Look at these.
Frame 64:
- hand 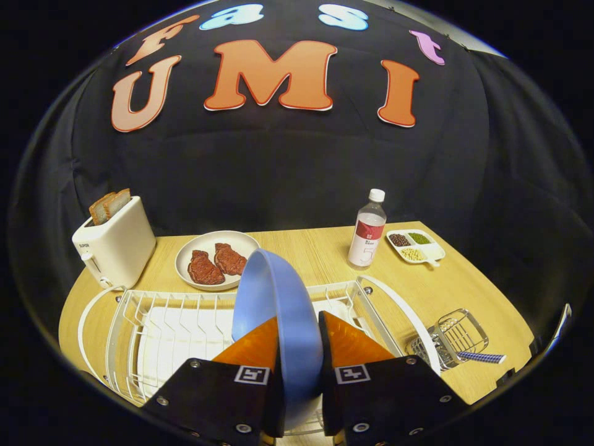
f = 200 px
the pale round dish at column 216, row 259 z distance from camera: 41.2 cm
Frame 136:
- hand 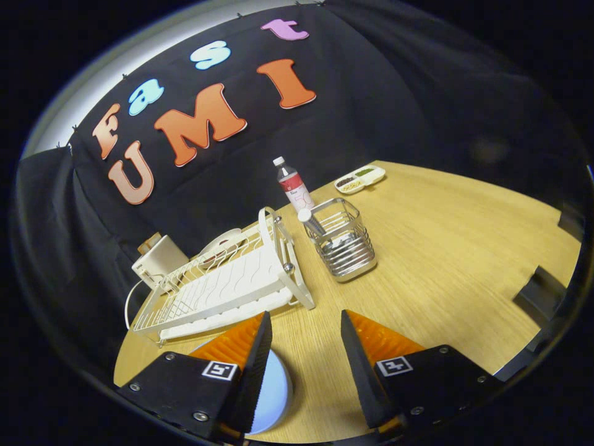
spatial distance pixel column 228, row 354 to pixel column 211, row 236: 84.9 cm
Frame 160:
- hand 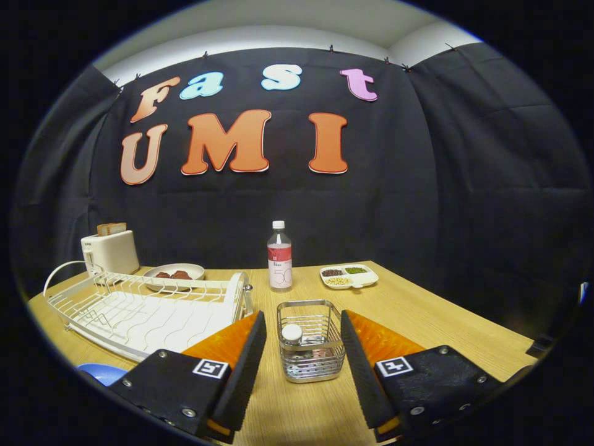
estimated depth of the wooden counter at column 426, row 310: 31.3 cm
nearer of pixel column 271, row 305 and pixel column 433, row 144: pixel column 271, row 305
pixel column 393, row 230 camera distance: 75.4 cm
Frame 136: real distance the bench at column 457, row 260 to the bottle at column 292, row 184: 43.0 cm
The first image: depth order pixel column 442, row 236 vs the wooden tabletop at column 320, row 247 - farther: pixel column 442, row 236
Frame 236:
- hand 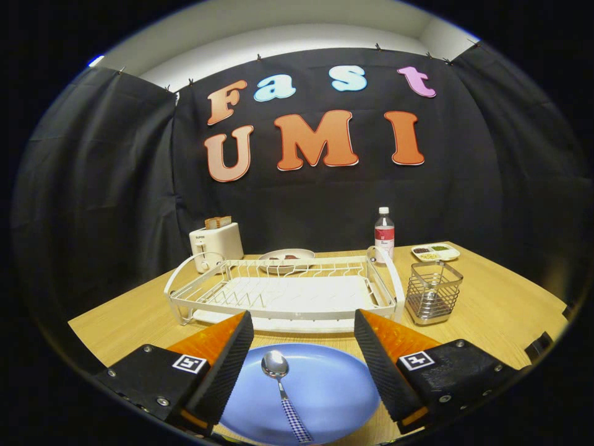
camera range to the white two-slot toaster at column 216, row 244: 59.9 cm
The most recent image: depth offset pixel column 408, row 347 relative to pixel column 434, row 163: -62.8 cm
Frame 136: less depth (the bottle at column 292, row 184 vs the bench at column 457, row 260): the bench
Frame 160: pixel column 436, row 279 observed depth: 71.8 cm
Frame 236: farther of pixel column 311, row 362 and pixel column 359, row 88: pixel column 359, row 88
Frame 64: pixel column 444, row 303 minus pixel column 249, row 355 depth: 22.7 cm
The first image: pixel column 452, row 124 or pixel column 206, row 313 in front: pixel column 206, row 313
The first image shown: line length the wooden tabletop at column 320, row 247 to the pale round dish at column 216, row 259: 25.5 cm
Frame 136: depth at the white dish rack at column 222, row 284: 44.7 cm
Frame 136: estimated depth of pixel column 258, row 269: 44.3 cm
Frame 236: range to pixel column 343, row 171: 80.0 cm
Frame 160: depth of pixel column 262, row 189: 71.0 cm
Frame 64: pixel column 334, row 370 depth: 6.2 cm
